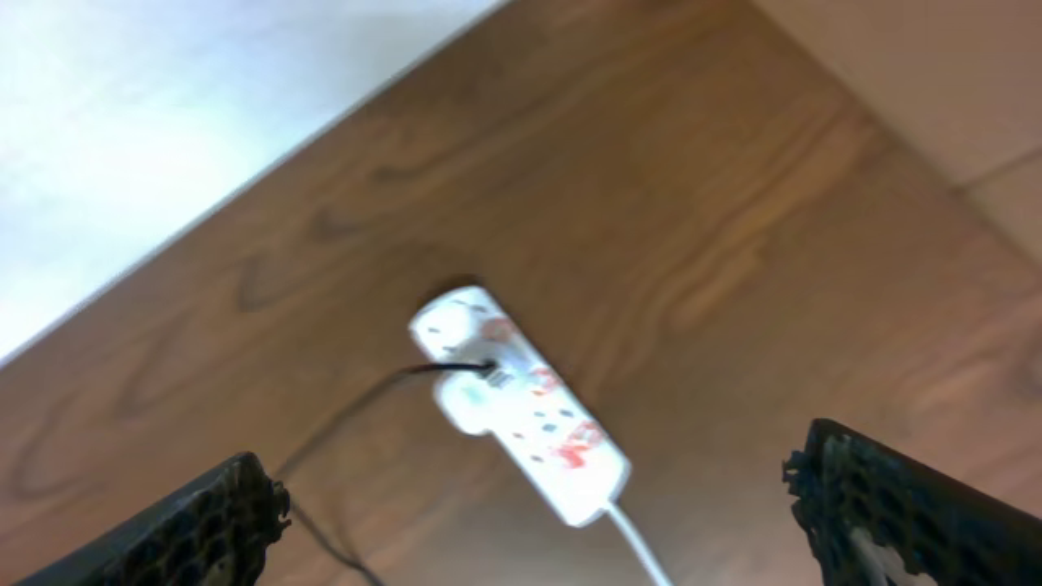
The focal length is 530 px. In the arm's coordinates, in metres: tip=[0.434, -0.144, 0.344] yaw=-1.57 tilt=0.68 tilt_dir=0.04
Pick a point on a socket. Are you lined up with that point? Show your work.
Socket: pixel (521, 406)
Spot straight below the gripper: (532, 440)
Offset right in the image ≈ -0.008 m
Offset up in the image ≈ 0.027 m
Image right, in the arm's axes = (cos(yaw), sin(yaw)) = (cos(-1.57), sin(-1.57)) = (0.001, -1.000)
Image up, in the arm's axes = (-sin(yaw), cos(yaw)) = (1.000, 0.001)
Move = offset right × image right + offset up × image up = -0.008 × (0.001, -1.000) + 0.027 × (1.000, 0.001) = (0.027, 0.008) m
Target = tip + move = (0.434, -0.144) + (0.027, 0.008) = (0.461, -0.136) m
Distance to move = √(0.027² + 0.008²) = 0.028 m
Lined up (within 0.02 m)? 0.028 ≥ 0.02, so no
